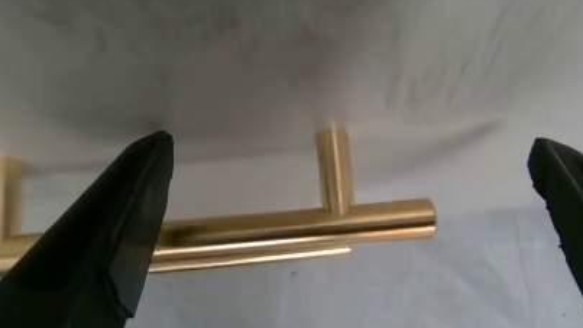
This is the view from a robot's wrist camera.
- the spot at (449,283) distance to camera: 52.7 centimetres
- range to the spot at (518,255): 53.3 centimetres
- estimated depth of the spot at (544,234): 53.8 centimetres
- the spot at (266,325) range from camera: 51.9 centimetres
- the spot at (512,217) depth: 54.4 centimetres
